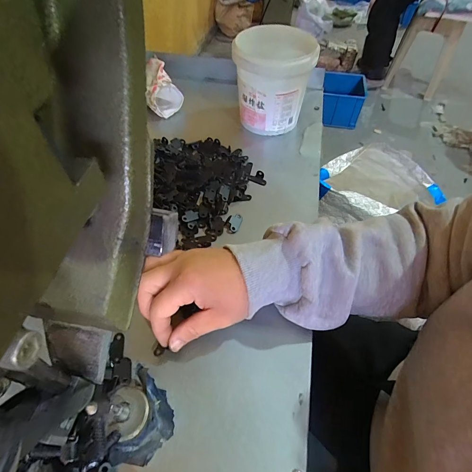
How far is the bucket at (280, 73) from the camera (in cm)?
49.0
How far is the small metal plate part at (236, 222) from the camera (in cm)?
39.3
